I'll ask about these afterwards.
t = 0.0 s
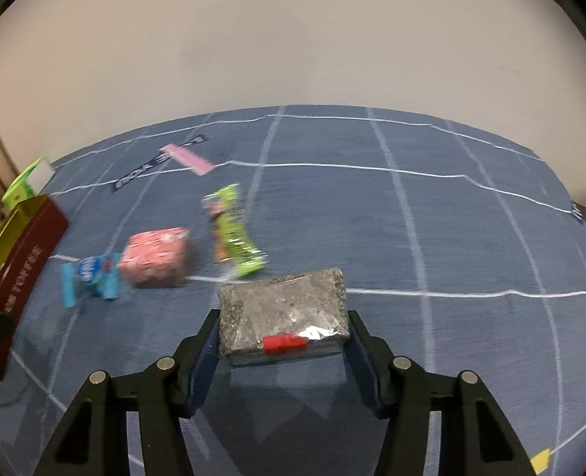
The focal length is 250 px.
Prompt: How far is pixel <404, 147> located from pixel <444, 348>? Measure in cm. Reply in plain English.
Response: ~20.9 centimetres

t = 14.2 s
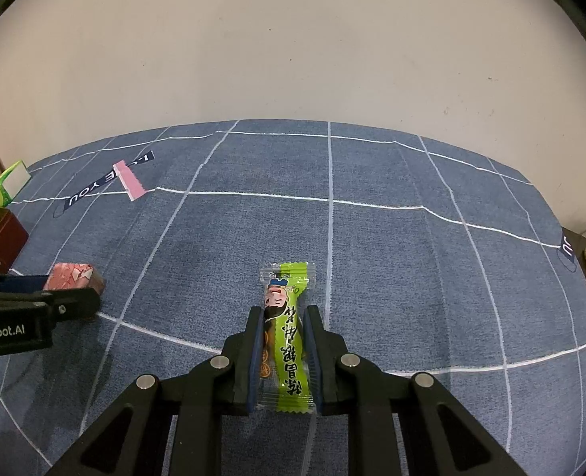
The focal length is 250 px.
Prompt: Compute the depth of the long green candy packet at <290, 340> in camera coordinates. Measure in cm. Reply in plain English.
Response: Looks like 10.3 centimetres.

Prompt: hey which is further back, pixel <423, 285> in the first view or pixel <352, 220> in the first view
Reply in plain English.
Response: The more distant is pixel <352, 220> in the first view.

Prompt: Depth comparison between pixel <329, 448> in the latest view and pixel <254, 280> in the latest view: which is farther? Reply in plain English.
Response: I think pixel <254, 280> in the latest view.

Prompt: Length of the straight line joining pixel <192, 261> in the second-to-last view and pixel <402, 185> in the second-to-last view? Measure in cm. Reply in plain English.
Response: roughly 17.9 centimetres

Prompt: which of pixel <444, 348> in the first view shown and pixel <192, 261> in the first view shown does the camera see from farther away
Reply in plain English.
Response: Pixel <192, 261> in the first view shown lies farther out.

